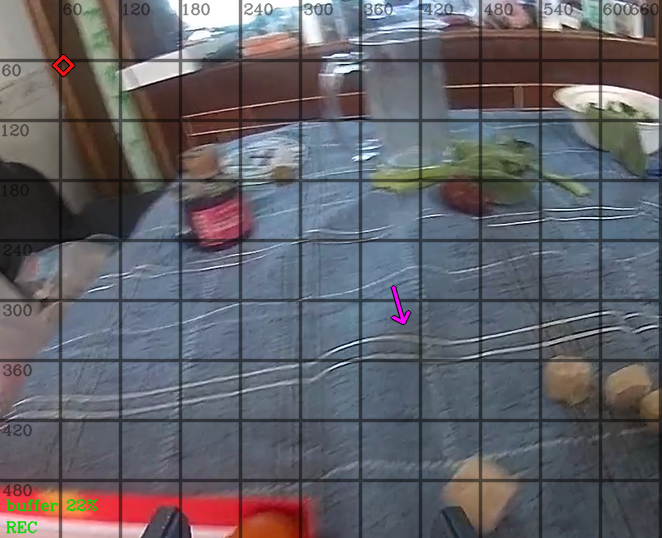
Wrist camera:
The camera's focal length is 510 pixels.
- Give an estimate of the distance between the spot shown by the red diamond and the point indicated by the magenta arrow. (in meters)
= 1.361
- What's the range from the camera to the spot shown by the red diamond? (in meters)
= 1.227
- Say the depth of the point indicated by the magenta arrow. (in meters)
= 0.311
